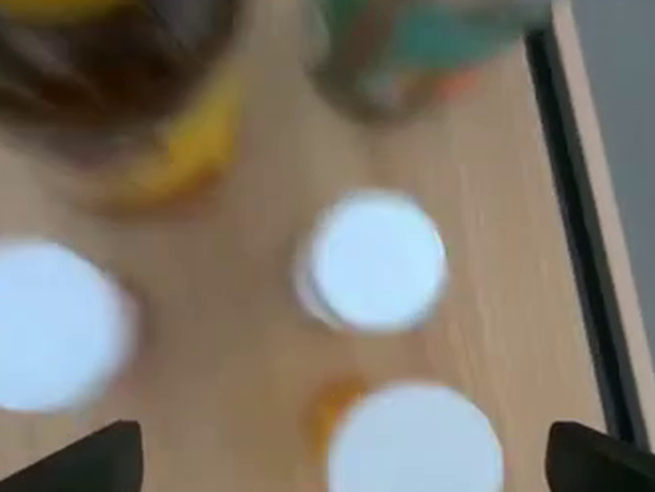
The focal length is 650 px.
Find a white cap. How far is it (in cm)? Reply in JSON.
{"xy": [413, 449], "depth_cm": 15.8}
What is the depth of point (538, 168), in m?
0.232
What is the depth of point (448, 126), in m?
0.228
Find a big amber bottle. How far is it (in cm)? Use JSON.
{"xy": [78, 54], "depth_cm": 11.3}
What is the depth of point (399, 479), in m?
0.157
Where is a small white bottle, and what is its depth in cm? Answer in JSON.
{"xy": [369, 273], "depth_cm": 15.9}
